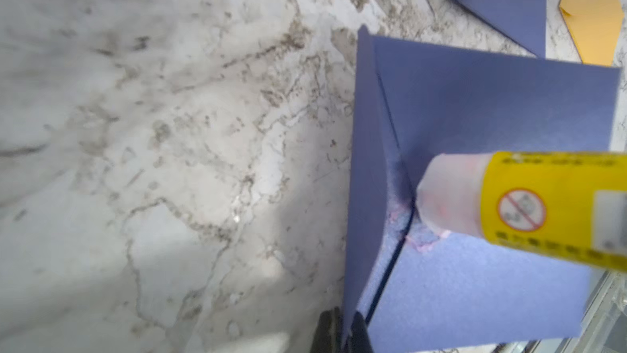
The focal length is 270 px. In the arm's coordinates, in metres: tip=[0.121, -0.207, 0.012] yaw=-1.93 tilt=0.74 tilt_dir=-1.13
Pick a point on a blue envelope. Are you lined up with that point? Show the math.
Blue envelope: at (486, 291)
Where the gripper would land if it went straight down: (331, 318)
Offset right in the image: about 0.067 m
Offset up in the image: about 0.002 m
Image right, in the arm's axes = (cos(yaw), sin(yaw)) = (cos(-1.93), sin(-1.93)) = (-0.352, -0.936)
Image up, in the arm's axes = (-sin(yaw), cos(yaw)) = (0.936, -0.352)
Move = offset right * image right + offset up * image up = 0.067 * (-0.352, -0.936) + 0.002 * (0.936, -0.352) = (-0.022, -0.063) m
New position = tip + move = (0.121, -0.207) + (-0.022, -0.063) = (0.099, -0.270) m
Distance to move = sqrt((-0.022)^2 + (-0.063)^2) = 0.067 m
Lined up (within 0.02 m)? 0.067 >= 0.02, so no
